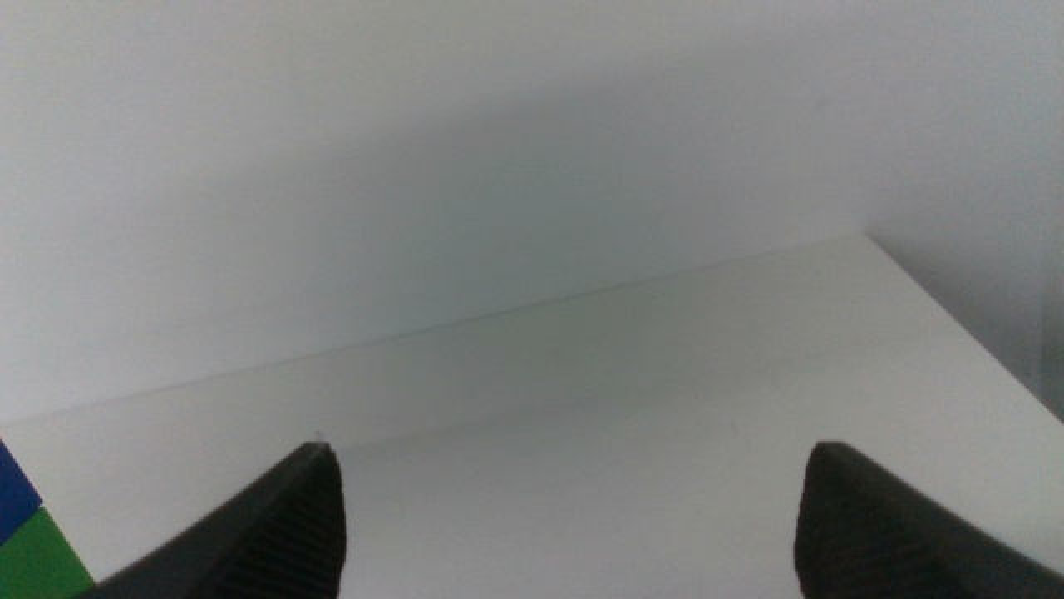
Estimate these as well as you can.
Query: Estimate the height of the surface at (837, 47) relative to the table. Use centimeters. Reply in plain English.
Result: It's 16.3 centimetres up.
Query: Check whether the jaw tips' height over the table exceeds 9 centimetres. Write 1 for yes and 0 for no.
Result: 1
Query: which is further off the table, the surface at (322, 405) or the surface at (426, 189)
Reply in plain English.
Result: It's the surface at (426, 189).
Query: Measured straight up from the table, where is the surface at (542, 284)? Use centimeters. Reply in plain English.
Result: It's 1.5 centimetres up.
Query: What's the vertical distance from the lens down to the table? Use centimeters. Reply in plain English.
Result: It's 27.5 centimetres up.
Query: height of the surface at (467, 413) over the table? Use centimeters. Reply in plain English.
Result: It's 0.0 centimetres up.
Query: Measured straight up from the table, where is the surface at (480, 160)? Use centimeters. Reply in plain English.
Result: Its height is 13.9 centimetres.
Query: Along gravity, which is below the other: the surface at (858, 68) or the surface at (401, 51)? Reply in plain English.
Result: It's the surface at (858, 68).
